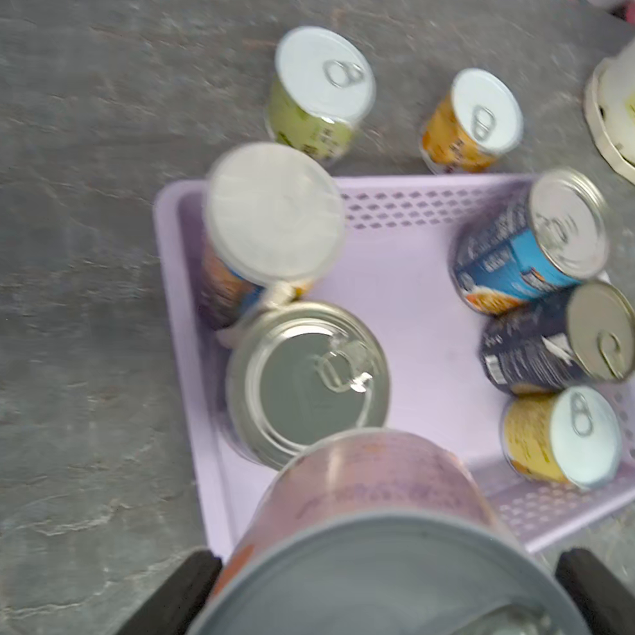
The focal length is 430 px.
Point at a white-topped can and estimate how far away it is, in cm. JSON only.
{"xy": [321, 97], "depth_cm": 32.2}
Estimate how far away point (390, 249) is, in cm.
38.5
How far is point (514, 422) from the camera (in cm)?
37.6
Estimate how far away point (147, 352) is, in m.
0.297
